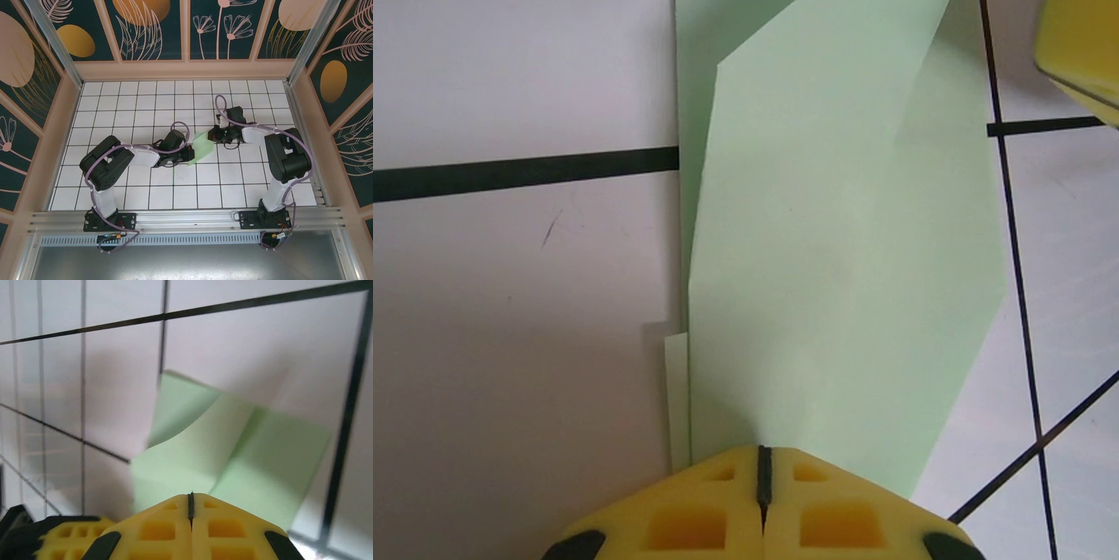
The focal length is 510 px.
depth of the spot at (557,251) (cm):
7.7
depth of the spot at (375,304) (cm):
6.4
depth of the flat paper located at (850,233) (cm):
11.3
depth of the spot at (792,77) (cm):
10.5
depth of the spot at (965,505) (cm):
13.7
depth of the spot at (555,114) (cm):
7.7
